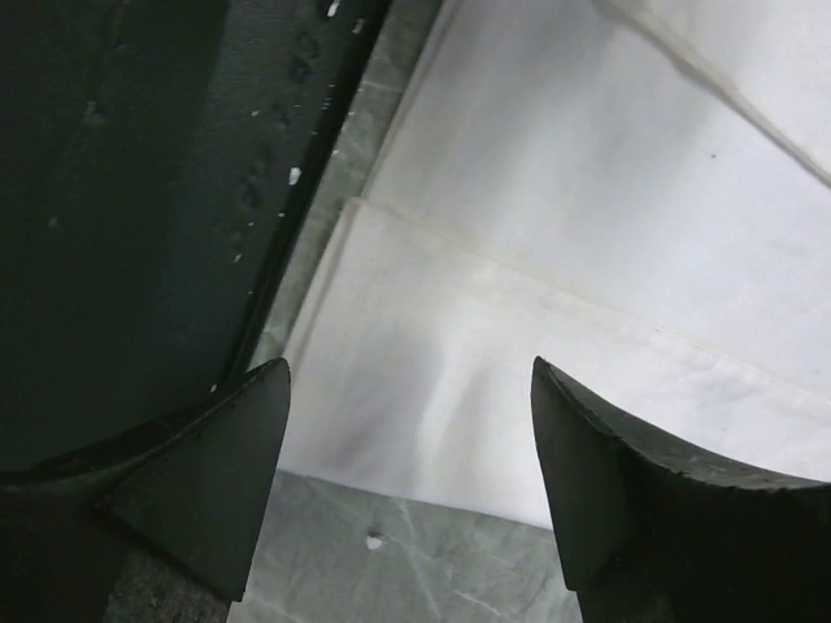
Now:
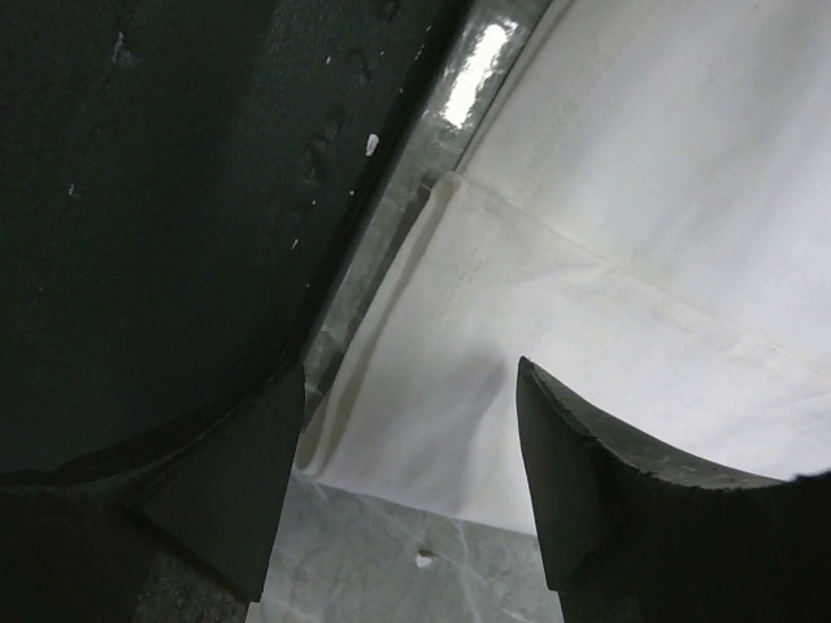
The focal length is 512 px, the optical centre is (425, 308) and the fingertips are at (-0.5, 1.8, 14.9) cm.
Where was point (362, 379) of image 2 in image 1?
[298, 371]
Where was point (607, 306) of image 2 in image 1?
[501, 300]
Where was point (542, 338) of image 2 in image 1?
[451, 330]
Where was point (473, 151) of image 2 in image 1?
[372, 179]
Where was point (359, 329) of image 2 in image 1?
[295, 328]
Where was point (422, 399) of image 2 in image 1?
[353, 387]
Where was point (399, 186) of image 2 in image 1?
[319, 208]
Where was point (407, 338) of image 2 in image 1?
[333, 334]
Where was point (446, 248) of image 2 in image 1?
[356, 258]
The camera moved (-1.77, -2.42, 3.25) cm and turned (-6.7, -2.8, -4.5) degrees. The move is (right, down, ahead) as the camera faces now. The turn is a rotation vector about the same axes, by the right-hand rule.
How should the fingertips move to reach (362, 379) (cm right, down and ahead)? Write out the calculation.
In image 1: (298, 371)
Lens distortion: small
Corrected for the turn = (298, 371) rotated by (6.7, 2.8, 4.5) degrees = (323, 302)
Parallax in y = 302 − 379 = -77 px
Pixels from centre = 302 − 308 = -6 px
Depth = (focal length × move down − pixels from centre × move ahead) ÷ parallax = (512 × (-2.42) − (-6) × 3.25) ÷ (-77) = (-1239.04 − (-19.5)) ÷ (-77) = -1219.54 ÷ (-77) = 15.8 cm
Right of the camera = (x − centre x) × depth ÷ focal length = (362 − 425) × 15.8 ÷ 512 = -1.9 cm
Down from the camera = (y − centre y) × depth ÷ focal length = (379 − 308) × 15.8 ÷ 512 = 2.2 cm
Offset = (right, down, depth) − fingertips = (-1.9, 2.2, 15.8) − (-0.5, 1.8, 14.9) = (-1.4, 0.4, 0.9) cm
Would the fingertips close on that exact spot? yes
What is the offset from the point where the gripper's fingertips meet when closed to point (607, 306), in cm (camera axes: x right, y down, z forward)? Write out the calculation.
In image 1: (501, 300)
Lens distortion: small
Corrected for the turn = (501, 300) rotated by (6.7, 2.8, 4.5) degrees = (530, 247)
Parallax in x = 530 − 607 = -77 px
Pixels from centre = 530 − 425 = 105 px
Depth = (focal length × move right − pixels from centre × move ahead) ÷ parallax = (512 × (-1.77) − 105 × 3.25) ÷ (-77) = (-906.24 − 341.25) ÷ (-77) = -1247.49 ÷ (-77) = 16.2 cm
Right of the camera = (x − centre x) × depth ÷ focal length = (607 − 425) × 16.2 ÷ 512 = 5.8 cm
Down from the camera = (y − centre y) × depth ÷ focal length = (306 − 308) × 16.2 ÷ 512 = -0.1 cm
Offset = (right, down, depth) − fingertips = (5.8, -0.1, 16.2) − (-0.5, 1.8, 14.9) = (6.3, -1.9, 1.3) cm
Would the fingertips close on that exact spot? no
